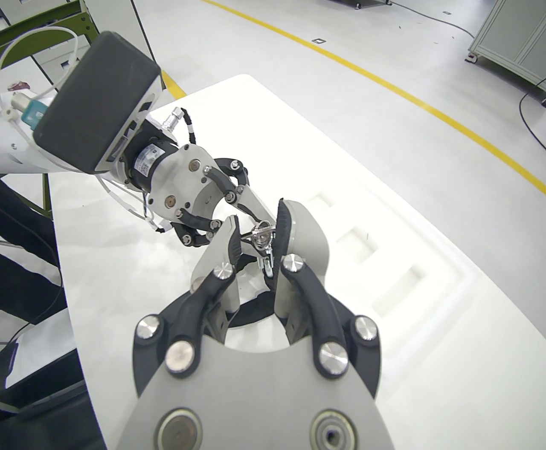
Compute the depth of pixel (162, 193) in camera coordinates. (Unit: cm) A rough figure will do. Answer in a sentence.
It's 20cm away.
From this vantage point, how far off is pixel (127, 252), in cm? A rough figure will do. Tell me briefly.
Roughly 36cm from the viewpoint.
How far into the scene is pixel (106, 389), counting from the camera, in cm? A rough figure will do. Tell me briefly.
27cm, roughly.
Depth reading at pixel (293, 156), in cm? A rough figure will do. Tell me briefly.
Close to 43cm.
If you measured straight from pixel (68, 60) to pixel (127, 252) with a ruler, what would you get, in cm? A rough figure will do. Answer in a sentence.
That's roughly 162cm.
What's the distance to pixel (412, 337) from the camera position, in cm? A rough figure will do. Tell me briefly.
Roughly 25cm from the viewpoint.
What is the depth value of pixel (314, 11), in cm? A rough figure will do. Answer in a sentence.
It's roughly 251cm from the lens.
